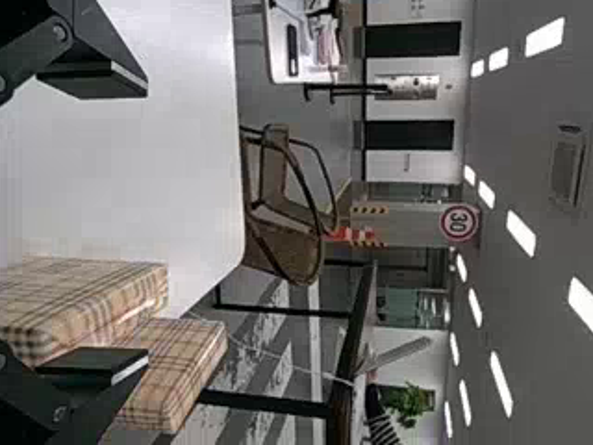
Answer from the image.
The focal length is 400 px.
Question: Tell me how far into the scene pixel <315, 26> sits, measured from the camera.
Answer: 1.578 meters

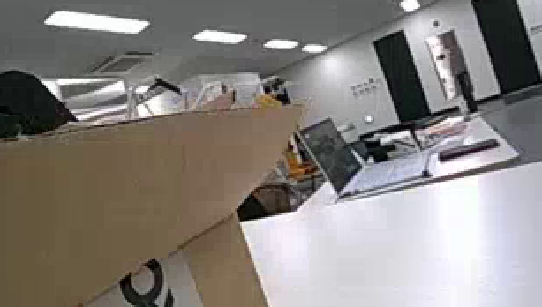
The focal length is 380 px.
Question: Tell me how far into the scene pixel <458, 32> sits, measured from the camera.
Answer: 7.941 meters

